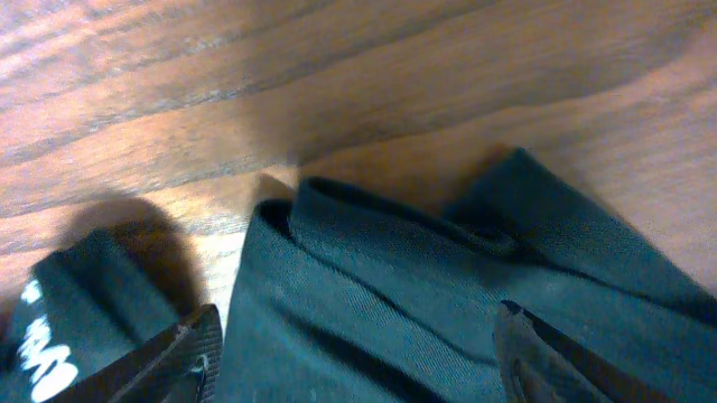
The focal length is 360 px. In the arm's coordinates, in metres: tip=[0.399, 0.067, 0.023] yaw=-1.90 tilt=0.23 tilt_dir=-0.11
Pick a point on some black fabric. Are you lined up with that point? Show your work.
Black fabric: pixel (374, 281)
Spot straight below the gripper: (360, 281)
Gap right in the picture: about 0.005 m
Gap up in the picture: about 0.001 m
Picture right, in the arm's axes = (cos(yaw), sin(yaw)) = (cos(-1.90), sin(-1.90)) = (-0.323, -0.946)
Picture up, in the arm's axes = (-sin(yaw), cos(yaw)) = (0.946, -0.323)
Move = gap right * picture right + gap up * picture up = 0.005 * (-0.323, -0.946) + 0.001 * (0.946, -0.323) = (-0.001, -0.005) m
Goal = tip + move = (0.399, 0.067) + (-0.001, -0.005) = (0.398, 0.062) m
Length of the move = sqrt((-0.001)^2 + (-0.005)^2) = 0.005 m
Lined up (within 0.02 m)? 0.005 < 0.02, so yes
